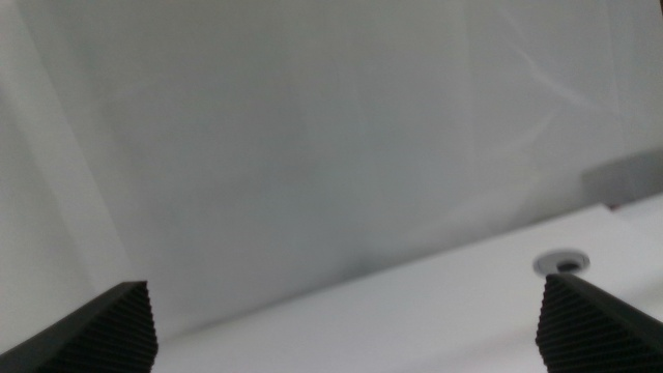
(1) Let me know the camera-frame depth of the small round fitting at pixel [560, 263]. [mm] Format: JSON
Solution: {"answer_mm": 533}
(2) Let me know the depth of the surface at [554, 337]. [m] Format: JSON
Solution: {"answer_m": 0.114}
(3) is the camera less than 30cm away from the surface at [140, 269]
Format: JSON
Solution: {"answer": false}
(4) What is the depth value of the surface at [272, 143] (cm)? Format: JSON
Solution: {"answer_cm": 58.4}
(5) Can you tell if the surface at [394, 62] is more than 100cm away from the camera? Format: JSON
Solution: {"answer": false}
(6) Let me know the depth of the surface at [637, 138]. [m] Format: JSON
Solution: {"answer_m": 0.659}
